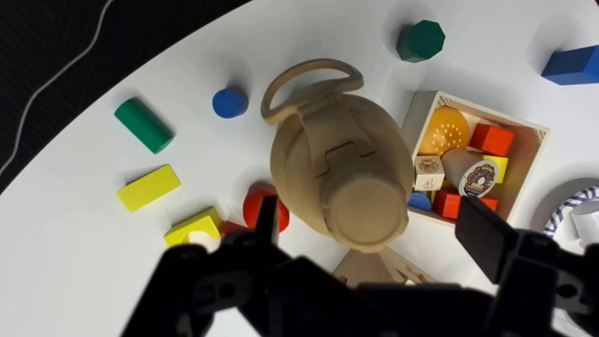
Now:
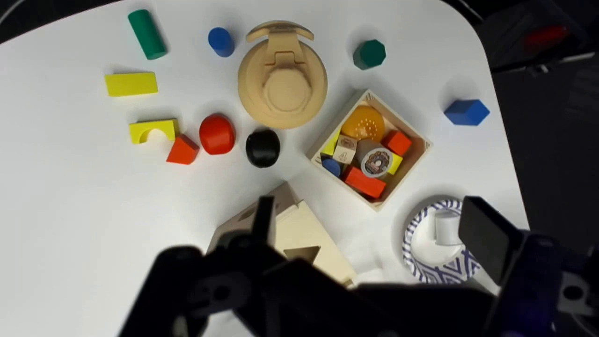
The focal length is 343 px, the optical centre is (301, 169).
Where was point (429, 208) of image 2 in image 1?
[563, 208]
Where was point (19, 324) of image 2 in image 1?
out of view
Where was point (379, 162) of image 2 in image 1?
[482, 179]
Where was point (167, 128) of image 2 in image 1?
[206, 226]
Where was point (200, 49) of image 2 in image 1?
[209, 118]
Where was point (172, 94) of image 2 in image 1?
[197, 181]
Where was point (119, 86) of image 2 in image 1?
[137, 195]
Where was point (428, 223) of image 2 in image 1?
[564, 222]
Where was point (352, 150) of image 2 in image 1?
[439, 174]
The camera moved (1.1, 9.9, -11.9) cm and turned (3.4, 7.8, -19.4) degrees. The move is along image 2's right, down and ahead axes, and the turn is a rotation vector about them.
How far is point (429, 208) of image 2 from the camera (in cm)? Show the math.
Match in image 1: (563, 208)
Lens distortion: small
Without the rotation = (563, 208) rotated by (-3.4, -7.8, 19.4) degrees = (471, 296)
Shift in y = 296 - 208 = 88 px
Pixels from centre = 296 - 169 = 127 px
Depth = (focal length · move down - pixels from centre · move ahead) / shift = (343 · 9.9 - 127 · (-11.9)) / 88 = (3395.7 - (-1511.3)) / 88 = 4907 / 88 = 55.8 cm
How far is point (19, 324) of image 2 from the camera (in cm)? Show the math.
Match in image 1: out of view, so can't triangulate
Depth by eye ≈ 55.2 cm
